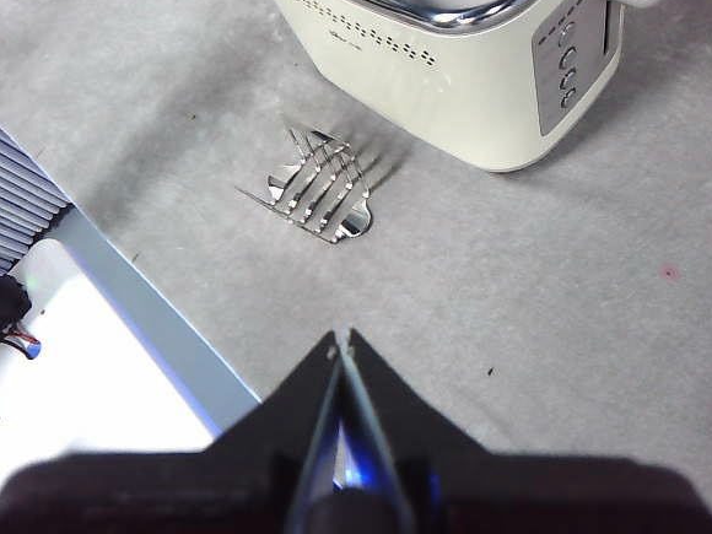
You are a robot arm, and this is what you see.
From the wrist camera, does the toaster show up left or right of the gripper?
right
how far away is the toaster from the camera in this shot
approximately 290 millimeters
